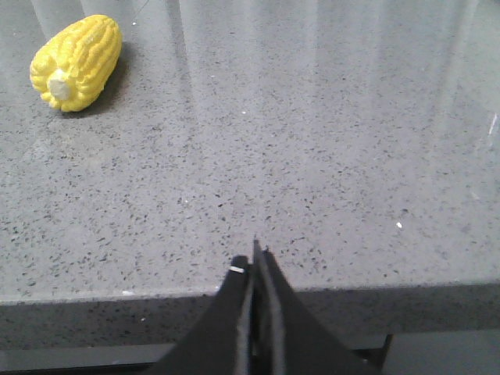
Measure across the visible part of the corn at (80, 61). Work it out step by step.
Actual span ≈ 5.6 cm
Endpoints: (57, 34), (103, 89)
Span in the image = √((103 - 57)² + (89 - 34)²) = 72 px
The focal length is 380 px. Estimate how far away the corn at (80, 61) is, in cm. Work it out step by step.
Depth = focal length × actual span / span in the image = 380 × 5.6 / 72 = 29.6 cm
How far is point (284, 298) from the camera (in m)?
0.086
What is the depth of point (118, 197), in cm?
22.0
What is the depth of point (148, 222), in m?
0.202
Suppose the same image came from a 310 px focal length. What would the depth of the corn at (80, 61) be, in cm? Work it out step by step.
Depth = focal length × actual span / span in the image = 310 × 5.6 / 72 = 24.1 cm
